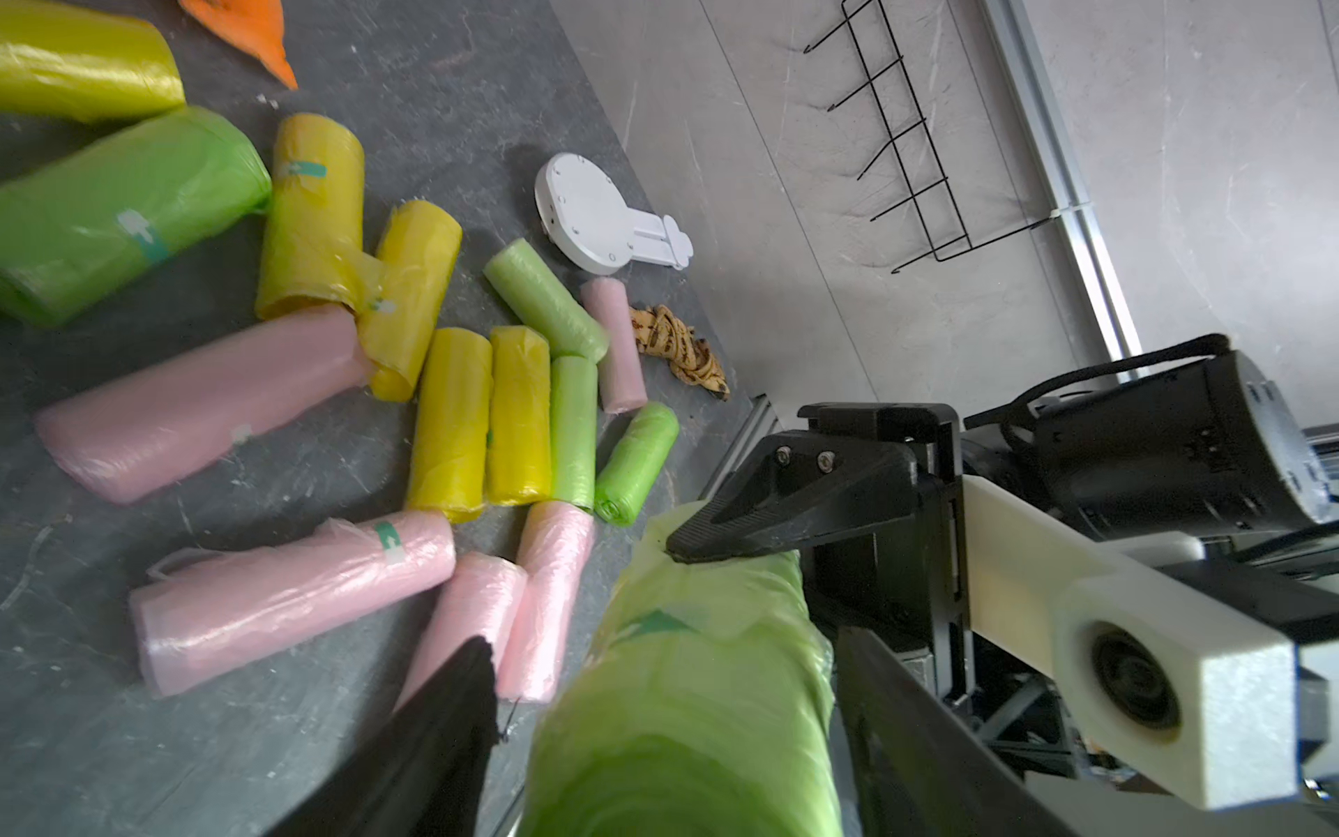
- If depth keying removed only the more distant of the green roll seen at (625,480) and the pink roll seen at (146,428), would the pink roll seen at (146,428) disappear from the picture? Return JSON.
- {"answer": "no"}
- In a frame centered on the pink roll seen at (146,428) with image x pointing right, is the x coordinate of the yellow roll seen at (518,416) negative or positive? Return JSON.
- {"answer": "positive"}
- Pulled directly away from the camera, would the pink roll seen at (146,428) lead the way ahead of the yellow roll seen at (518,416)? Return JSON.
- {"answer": "no"}
